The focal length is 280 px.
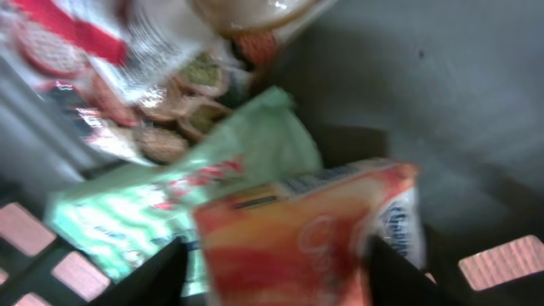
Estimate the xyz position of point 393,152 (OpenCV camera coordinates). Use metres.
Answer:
(0.047, 0.000, 0.108)

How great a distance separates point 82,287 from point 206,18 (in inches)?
5.51

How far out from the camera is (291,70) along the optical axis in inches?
3.96

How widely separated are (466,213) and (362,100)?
0.062 meters

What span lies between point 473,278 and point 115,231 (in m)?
0.143

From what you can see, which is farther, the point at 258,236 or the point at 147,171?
the point at 147,171

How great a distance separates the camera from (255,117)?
92 mm

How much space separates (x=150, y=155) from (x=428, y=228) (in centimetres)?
11.6

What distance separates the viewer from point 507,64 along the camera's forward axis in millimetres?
90

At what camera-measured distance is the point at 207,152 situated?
93 mm

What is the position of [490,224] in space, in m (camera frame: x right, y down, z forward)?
(0.084, 0.027, 0.105)

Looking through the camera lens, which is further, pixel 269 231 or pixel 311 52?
pixel 311 52

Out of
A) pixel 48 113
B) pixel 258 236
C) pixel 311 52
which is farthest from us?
pixel 48 113

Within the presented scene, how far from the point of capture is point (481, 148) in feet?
0.333

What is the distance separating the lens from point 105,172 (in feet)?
0.446

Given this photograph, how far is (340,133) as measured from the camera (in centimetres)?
10.8

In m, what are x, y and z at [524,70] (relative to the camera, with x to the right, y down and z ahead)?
(0.082, -0.027, 0.090)

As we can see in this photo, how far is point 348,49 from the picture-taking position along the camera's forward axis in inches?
3.74

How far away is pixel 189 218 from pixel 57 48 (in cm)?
7.2

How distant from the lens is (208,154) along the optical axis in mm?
93

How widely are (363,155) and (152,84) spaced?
0.263 feet

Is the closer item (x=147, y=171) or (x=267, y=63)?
(x=267, y=63)

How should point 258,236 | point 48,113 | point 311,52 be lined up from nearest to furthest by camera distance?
1. point 258,236
2. point 311,52
3. point 48,113
